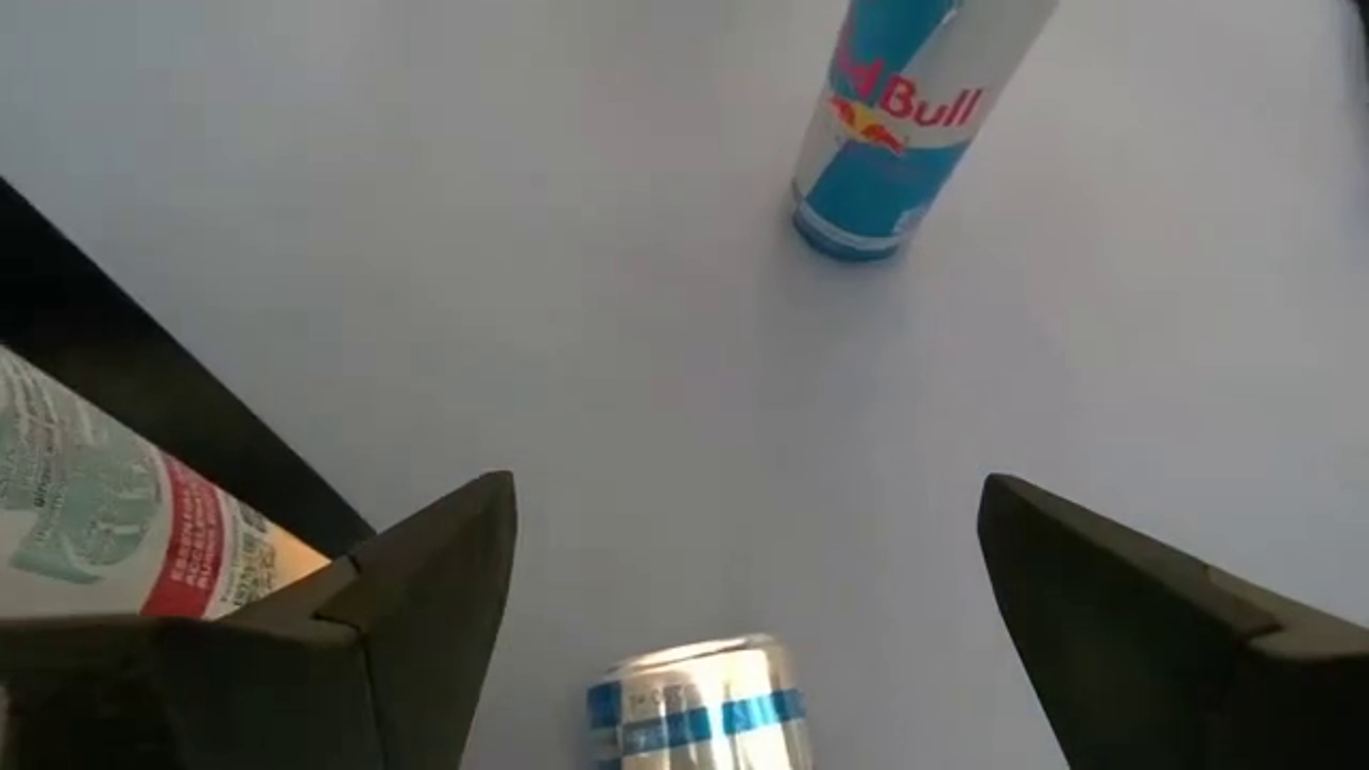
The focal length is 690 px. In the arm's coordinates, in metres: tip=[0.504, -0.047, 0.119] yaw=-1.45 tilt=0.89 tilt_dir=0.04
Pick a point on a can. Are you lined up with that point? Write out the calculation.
Can: pixel (929, 54)
Going straight down, the gripper lands at: (697, 632)
Offset right in the image ≈ 0.053 m
Offset up in the image ≈ 0.133 m
Image right, in the arm's axes = (cos(yaw), sin(yaw)) = (cos(-1.45), sin(-1.45)) = (0.121, -0.993)
Image up, in the arm's axes = (-sin(yaw), cos(yaw)) = (0.993, 0.121)
Move = offset right × image right + offset up × image up = 0.053 × (0.121, -0.993) + 0.133 × (0.993, 0.121) = (0.138, -0.037) m
Goal = tip + move = (0.504, -0.047) + (0.138, -0.037) = (0.642, -0.084) m
Distance to move = √(0.138² + (-0.037)²) = 0.143 m
Lined up (within 0.02 m)? 0.143 ≥ 0.02, so no
